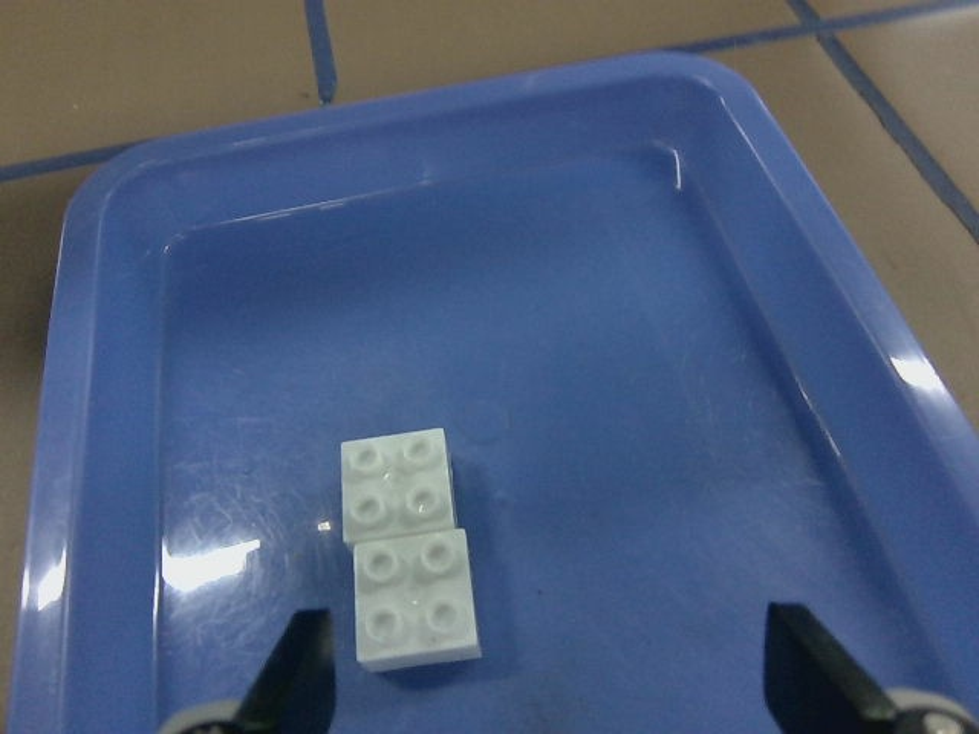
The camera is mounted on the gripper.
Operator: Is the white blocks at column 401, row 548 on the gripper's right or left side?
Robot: left
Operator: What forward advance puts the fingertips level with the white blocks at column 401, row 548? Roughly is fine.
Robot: 4 cm
